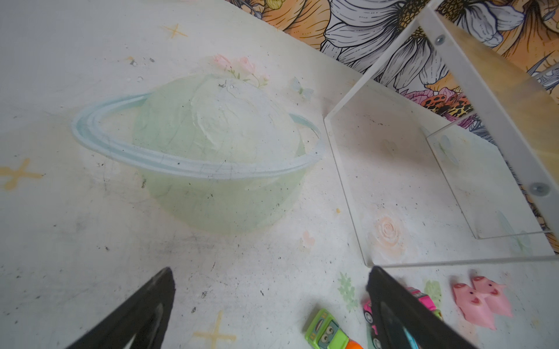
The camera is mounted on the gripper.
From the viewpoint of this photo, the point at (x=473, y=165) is 0.479 m away.
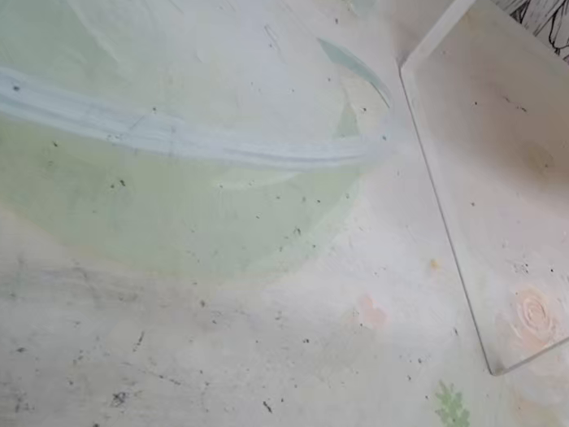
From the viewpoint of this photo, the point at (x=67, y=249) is 0.216 m away.
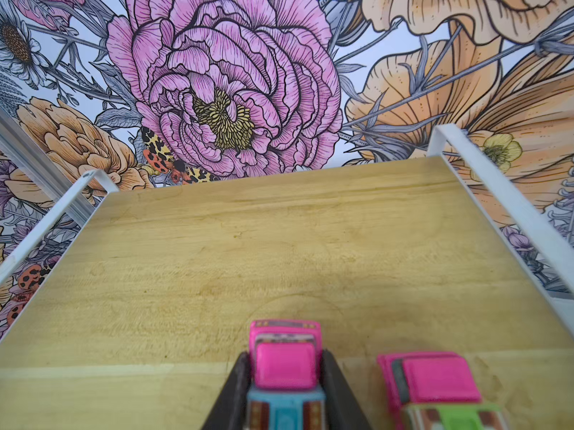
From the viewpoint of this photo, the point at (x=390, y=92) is 0.303 m away.
